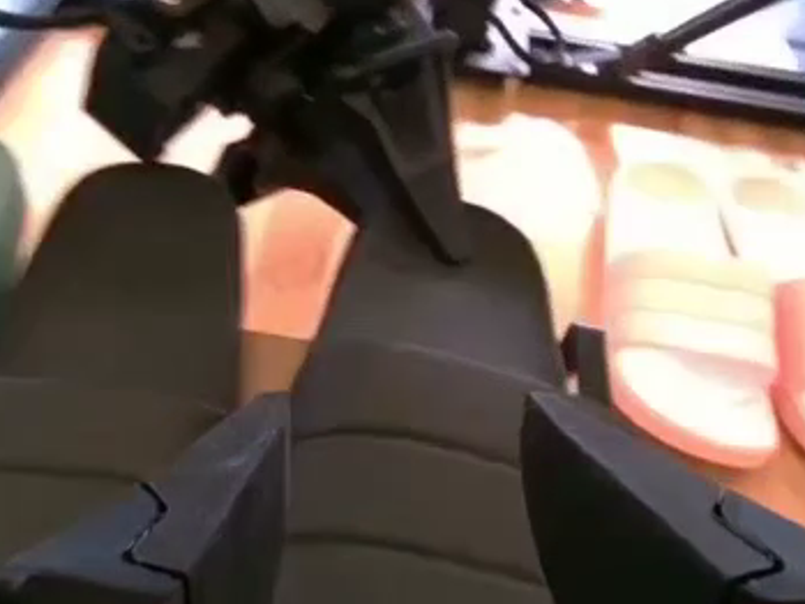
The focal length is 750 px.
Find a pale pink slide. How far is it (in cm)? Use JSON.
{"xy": [688, 298], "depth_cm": 44.1}
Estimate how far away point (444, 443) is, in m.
0.178
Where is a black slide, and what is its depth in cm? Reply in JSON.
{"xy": [411, 549], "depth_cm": 16.1}
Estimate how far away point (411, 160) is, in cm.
25.6
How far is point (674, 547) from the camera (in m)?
0.066
